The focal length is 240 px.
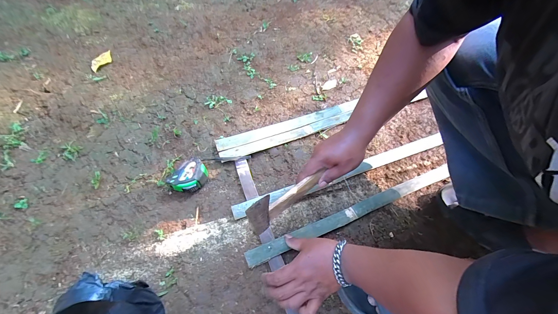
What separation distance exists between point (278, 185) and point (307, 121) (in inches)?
7.87

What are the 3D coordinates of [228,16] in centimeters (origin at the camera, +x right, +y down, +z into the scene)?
(-20.4, -56.5, 94.9)

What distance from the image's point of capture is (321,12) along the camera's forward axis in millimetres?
981

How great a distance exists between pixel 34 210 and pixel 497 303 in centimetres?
76.4

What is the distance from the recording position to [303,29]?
2.969 ft

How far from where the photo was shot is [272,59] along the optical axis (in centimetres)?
80.9

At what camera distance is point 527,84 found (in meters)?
0.222

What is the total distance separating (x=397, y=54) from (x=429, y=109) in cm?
43.2

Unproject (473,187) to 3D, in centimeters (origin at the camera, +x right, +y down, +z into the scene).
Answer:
(38.5, 6.1, 46.7)

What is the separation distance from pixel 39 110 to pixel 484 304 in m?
0.965

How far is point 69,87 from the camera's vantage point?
2.270 ft

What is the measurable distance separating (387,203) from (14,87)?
1096 millimetres

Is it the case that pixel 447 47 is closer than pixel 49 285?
Yes

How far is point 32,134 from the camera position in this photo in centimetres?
61.3

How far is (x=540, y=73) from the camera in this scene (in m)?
0.205

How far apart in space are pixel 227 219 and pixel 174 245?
0.378 ft

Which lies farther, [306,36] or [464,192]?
[306,36]

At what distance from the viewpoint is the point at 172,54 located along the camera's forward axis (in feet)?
2.660

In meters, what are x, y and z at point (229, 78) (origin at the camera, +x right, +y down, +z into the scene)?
(-0.158, -0.250, 0.750)

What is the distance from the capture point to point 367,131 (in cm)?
41.7

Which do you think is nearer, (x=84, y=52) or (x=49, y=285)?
(x=49, y=285)

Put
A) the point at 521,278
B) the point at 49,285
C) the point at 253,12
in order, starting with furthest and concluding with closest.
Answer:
1. the point at 253,12
2. the point at 49,285
3. the point at 521,278

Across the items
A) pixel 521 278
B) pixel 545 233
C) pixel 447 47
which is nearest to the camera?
pixel 521 278
